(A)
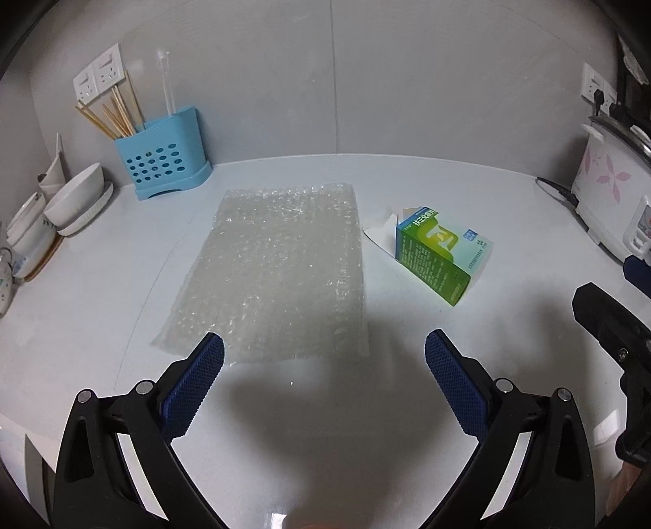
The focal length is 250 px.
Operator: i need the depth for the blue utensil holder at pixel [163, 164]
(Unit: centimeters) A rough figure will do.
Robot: 33 cm
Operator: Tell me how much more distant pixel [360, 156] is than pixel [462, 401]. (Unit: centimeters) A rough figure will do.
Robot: 32 cm
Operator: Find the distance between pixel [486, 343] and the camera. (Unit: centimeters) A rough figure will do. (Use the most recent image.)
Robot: 17 cm
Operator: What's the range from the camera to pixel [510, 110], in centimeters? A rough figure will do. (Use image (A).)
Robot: 28 cm
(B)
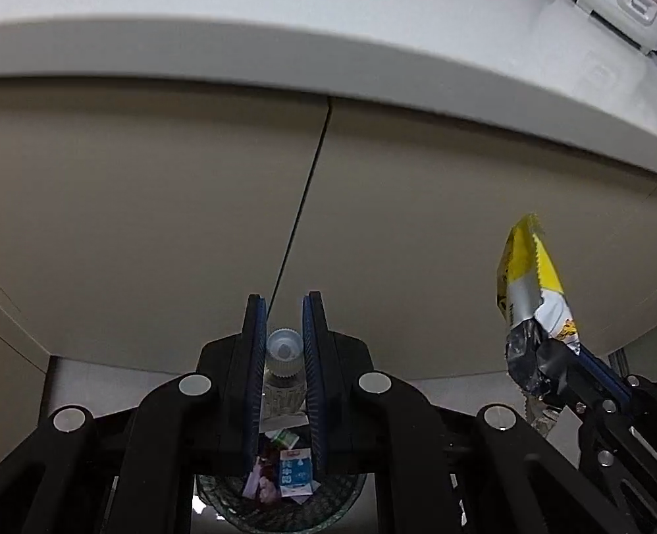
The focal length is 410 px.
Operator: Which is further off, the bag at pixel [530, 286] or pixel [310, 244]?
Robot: pixel [310, 244]
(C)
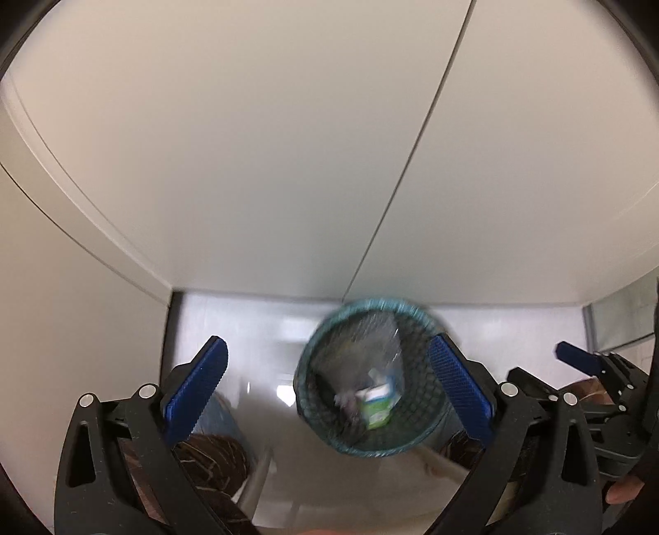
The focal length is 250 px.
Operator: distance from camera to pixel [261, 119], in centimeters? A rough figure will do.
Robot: 16 cm
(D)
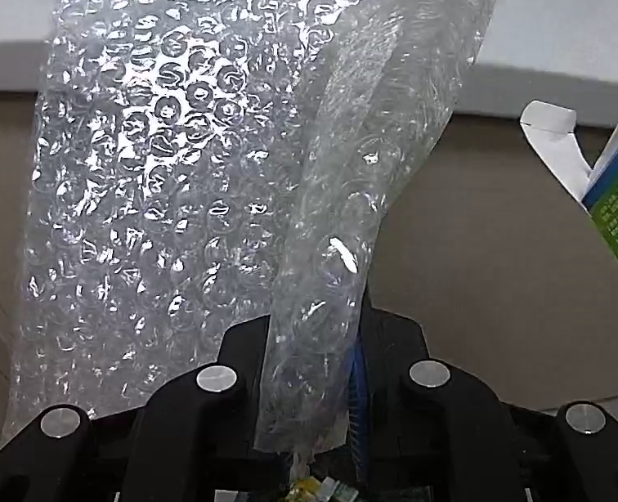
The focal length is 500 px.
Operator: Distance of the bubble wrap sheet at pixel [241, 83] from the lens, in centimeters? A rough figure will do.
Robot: 16 cm
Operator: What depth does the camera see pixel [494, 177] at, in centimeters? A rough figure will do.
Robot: 37 cm
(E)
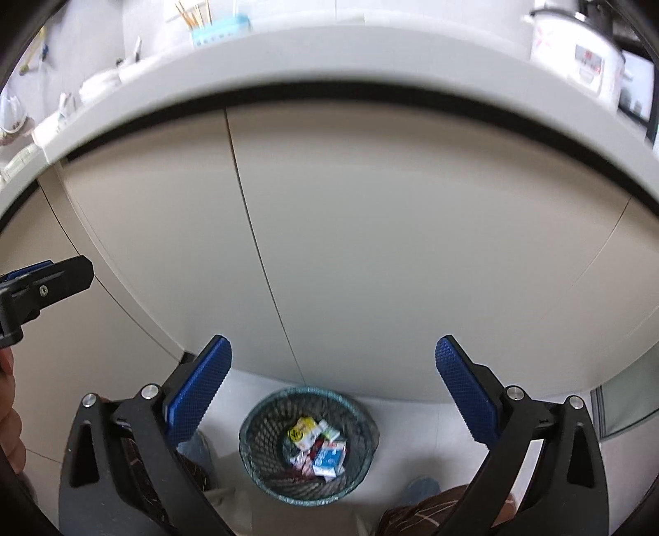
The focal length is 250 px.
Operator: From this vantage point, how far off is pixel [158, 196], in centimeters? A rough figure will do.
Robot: 23 cm
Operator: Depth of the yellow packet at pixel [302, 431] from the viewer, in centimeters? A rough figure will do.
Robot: 62 cm
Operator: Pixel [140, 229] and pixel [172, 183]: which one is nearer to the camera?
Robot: pixel [172, 183]
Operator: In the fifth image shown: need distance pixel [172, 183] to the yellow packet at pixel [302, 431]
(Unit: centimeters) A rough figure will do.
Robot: 69 cm
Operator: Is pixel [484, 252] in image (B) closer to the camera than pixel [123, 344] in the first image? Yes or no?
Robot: no
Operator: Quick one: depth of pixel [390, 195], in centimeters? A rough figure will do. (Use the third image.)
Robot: 24 cm
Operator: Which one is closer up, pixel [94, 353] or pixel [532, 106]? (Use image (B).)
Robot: pixel [532, 106]
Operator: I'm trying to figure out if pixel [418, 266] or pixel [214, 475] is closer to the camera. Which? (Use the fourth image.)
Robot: pixel [214, 475]
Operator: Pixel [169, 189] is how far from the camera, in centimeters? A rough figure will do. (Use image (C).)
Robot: 23 cm
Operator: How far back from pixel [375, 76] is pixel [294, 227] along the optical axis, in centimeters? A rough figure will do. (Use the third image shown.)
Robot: 17 cm
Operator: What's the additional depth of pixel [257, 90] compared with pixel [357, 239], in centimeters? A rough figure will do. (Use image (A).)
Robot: 6 cm
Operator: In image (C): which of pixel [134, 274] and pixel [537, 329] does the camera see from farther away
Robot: pixel [537, 329]
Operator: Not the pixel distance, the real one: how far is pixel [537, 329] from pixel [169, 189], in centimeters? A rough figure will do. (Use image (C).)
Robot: 115 cm
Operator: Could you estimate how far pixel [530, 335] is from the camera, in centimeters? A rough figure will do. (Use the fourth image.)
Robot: 61 cm
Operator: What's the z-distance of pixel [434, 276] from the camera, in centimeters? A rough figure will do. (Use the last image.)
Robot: 25 cm
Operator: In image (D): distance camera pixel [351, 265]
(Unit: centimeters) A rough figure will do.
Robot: 9 cm
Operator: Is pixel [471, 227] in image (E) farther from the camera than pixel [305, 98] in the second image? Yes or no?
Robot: no
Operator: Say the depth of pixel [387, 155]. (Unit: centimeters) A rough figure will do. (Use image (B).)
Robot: 28 cm
